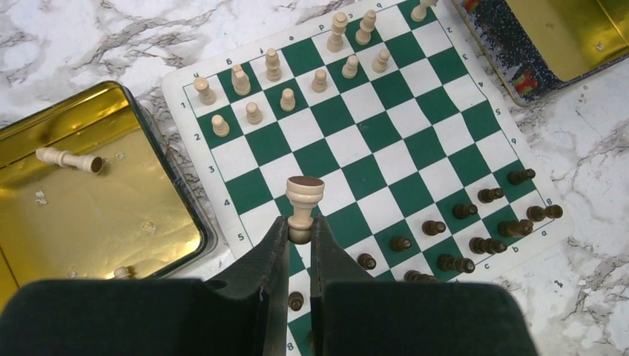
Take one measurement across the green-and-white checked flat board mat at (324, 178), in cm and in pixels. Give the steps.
Real size: about 33.3 cm
Endpoints: (218, 222), (504, 105)
Apparent size = sqrt((504 - 218)^2 + (222 - 105)^2) = 309 px
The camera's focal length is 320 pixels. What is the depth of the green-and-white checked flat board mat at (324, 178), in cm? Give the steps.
Distance = focal length * real size / apparent size = 320 * 33.3 / 309 = 34.5 cm
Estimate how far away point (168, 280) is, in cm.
3.4
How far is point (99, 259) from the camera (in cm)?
29.4
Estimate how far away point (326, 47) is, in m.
0.354
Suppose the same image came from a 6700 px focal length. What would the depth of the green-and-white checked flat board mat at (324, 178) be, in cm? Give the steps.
Distance = focal length * real size / apparent size = 6700 * 33.3 / 309 = 722.0 cm
